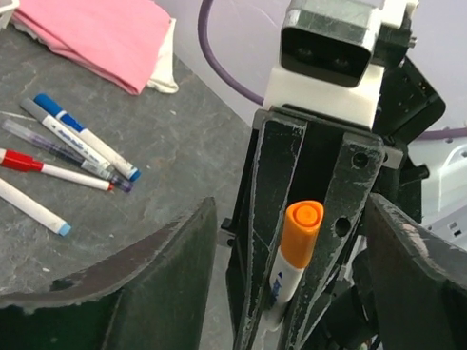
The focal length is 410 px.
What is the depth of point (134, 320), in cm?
7.1
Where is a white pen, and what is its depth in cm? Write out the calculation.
Pixel: (52, 124)
Opposite edges: (22, 100), (107, 168)
Size in the image = √((107 - 22)² + (168 - 100)²) = 109 px
True size ≈ 11.8 cm
Distance = focal length · true size / size in the image = 410 · 11.8 / 109 = 44.4 cm
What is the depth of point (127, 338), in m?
0.068
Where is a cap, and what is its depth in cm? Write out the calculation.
Pixel: (304, 213)
Opposite edges: (284, 228), (316, 237)
Size in the image = √((316 - 284)² + (237 - 228)²) = 33 px
True size ≈ 1.1 cm
Distance = focal length · true size / size in the image = 410 · 1.1 / 33 = 13.7 cm
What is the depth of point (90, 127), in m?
0.498
